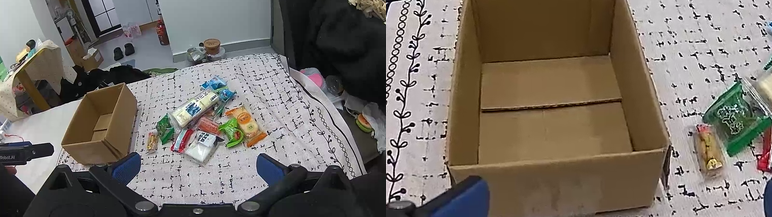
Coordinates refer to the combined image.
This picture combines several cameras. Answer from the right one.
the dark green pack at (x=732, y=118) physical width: 2.1 inches.
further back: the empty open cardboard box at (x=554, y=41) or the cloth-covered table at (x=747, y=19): The cloth-covered table.
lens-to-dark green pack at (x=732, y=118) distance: 15.9 inches.
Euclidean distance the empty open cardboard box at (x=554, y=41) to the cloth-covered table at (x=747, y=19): 10.3 inches.
